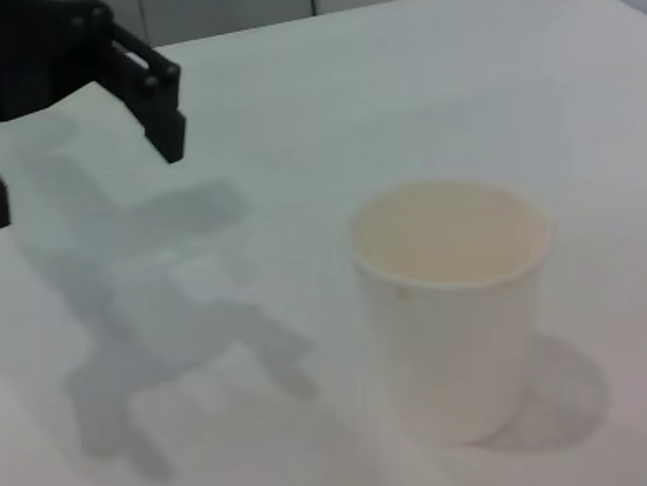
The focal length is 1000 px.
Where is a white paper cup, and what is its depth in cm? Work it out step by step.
Pixel: (448, 253)
Opposite edges: (453, 183), (453, 443)
Span in the image = 443 − 183 = 260 px
Actual span ≈ 10.1 cm
Depth = focal length × actual span ÷ span in the image = 1000 × 10.1 ÷ 260 = 38.8 cm
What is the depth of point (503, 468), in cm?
38.4
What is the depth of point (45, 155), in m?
0.645
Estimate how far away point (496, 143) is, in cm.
59.8
